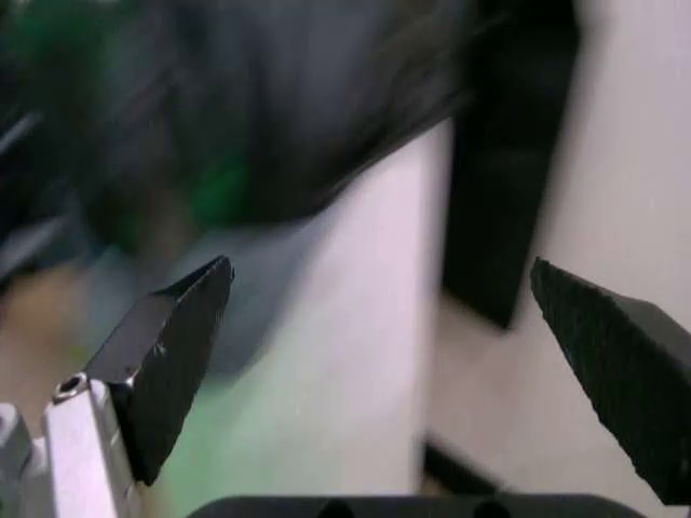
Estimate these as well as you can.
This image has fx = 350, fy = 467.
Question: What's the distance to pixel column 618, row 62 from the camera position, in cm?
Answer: Approximately 34.9 cm

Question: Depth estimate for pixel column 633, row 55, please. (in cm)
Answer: Approximately 34.2 cm

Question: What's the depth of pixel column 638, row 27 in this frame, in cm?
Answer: Approximately 33.8 cm

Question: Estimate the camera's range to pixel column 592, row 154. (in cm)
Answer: Approximately 36.9 cm

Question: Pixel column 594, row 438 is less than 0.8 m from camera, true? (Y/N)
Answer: Y

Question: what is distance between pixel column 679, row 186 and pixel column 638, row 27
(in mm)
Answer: Approximately 122 mm

